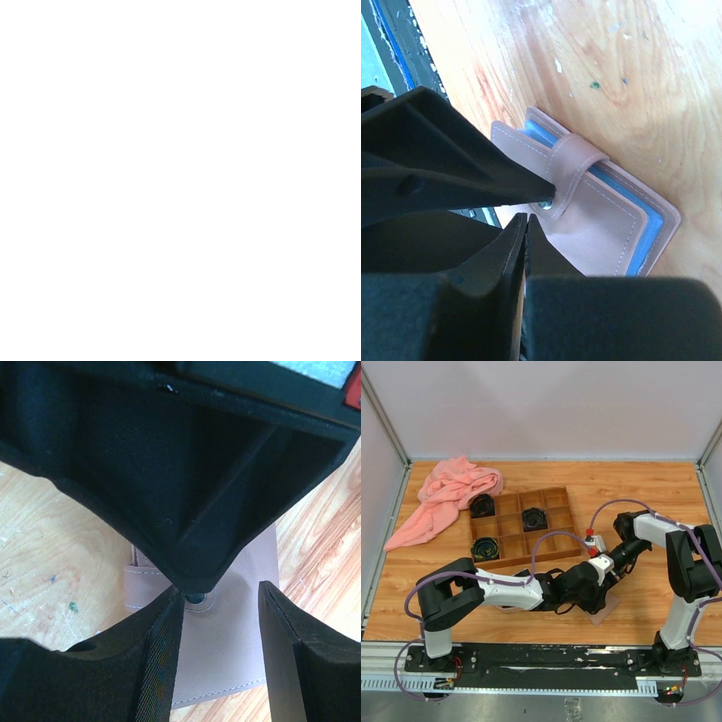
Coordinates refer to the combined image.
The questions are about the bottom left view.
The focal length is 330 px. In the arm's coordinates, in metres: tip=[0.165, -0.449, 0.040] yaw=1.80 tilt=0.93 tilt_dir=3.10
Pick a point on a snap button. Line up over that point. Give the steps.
Snap button: pixel (198, 602)
Going straight down, the gripper lands at: (204, 578)
Error right in the image: about -0.004 m
Error up in the image: about -0.012 m
Image right, in the arm's axes = (cos(yaw), sin(yaw)) = (cos(1.80), sin(1.80)) = (-0.227, 0.974)
Image up, in the arm's axes = (-sin(yaw), cos(yaw)) = (-0.974, -0.227)
Move = error right * image right + error up * image up = -0.004 * (-0.227, 0.974) + (-0.012) * (-0.974, -0.227) = (0.013, -0.001) m
Goal = tip + move = (0.165, -0.449) + (0.013, -0.001) = (0.178, -0.450) m
Length of the move = sqrt(0.013^2 + (-0.001)^2) = 0.013 m
Lined up before the move (within 0.02 m)? 0.013 < 0.02, so yes
